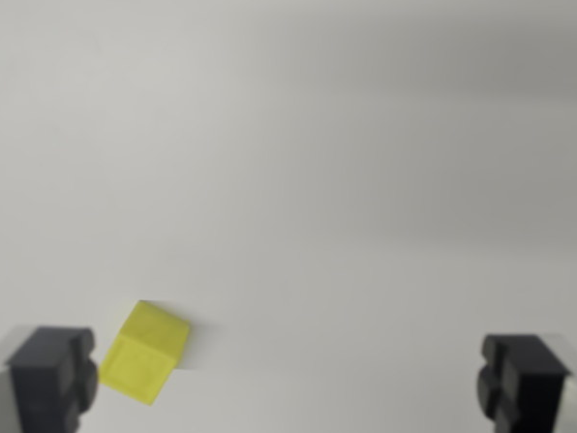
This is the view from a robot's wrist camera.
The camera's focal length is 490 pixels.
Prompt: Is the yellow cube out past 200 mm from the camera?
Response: yes

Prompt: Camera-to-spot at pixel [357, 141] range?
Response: about 405 mm

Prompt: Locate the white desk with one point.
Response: [343, 174]

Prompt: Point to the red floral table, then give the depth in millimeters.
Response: I don't see any red floral table in this image.

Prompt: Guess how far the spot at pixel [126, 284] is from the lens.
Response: about 453 mm

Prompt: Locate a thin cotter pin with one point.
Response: I don't see the thin cotter pin anywhere in the frame.

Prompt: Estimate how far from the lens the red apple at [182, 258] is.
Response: I can't see the red apple here.

